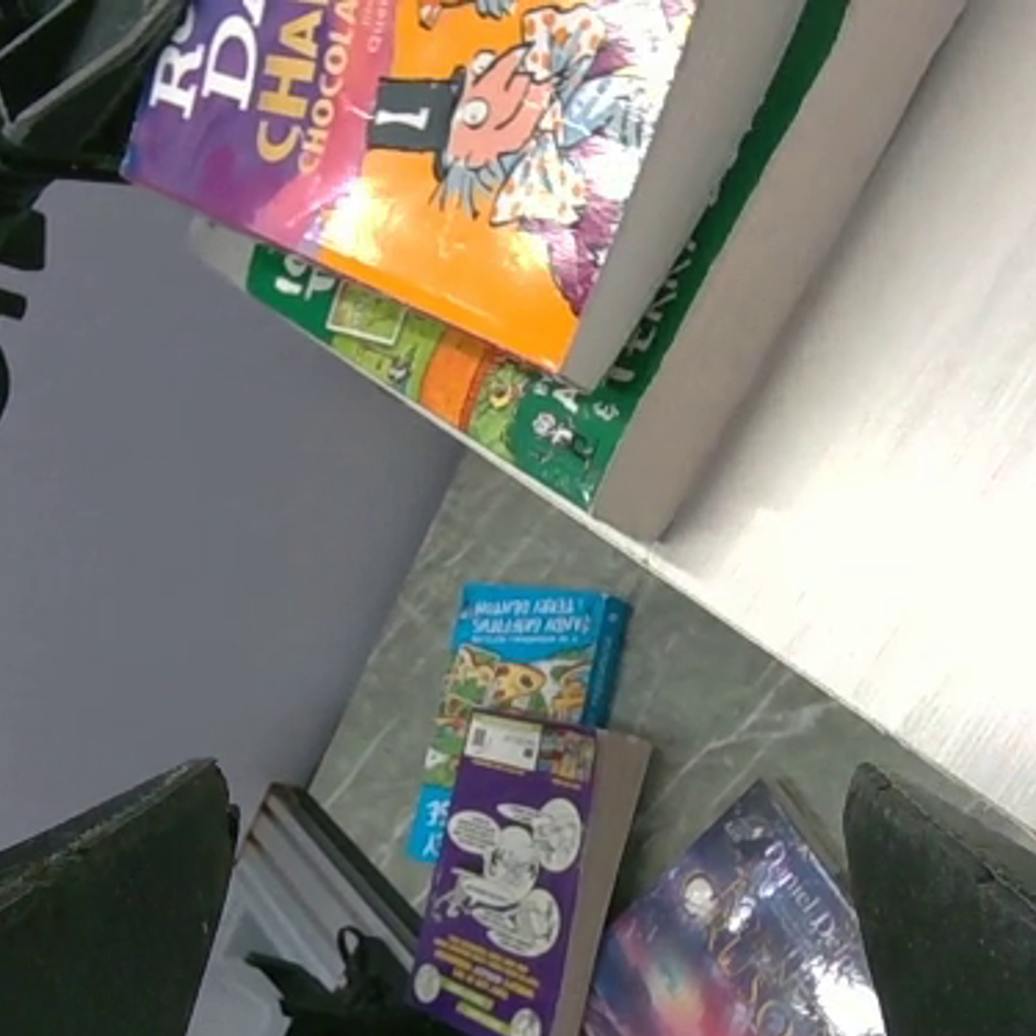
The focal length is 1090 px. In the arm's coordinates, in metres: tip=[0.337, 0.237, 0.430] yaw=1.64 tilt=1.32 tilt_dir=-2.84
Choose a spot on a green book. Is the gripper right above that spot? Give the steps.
Green book: at (622, 448)
Going straight down, the gripper lands at: (797, 858)
Offset right in the picture ≈ -0.019 m
Offset up in the picture ≈ 0.082 m
Picture right, in the arm's axes = (cos(yaw), sin(yaw)) = (cos(1.64), sin(1.64)) = (-0.069, 0.998)
Picture up, in the arm's axes = (-sin(yaw), cos(yaw)) = (-0.998, -0.069)
Move = offset right * picture right + offset up * picture up = -0.019 * (-0.069, 0.998) + 0.082 * (-0.998, -0.069) = (-0.081, -0.025) m
Goal = tip + move = (0.337, 0.237) + (-0.081, -0.025) = (0.256, 0.212) m
Length of the move = sqrt((-0.081)^2 + (-0.025)^2) = 0.085 m
Lined up (within 0.02 m)? 0.085 >= 0.02, so no
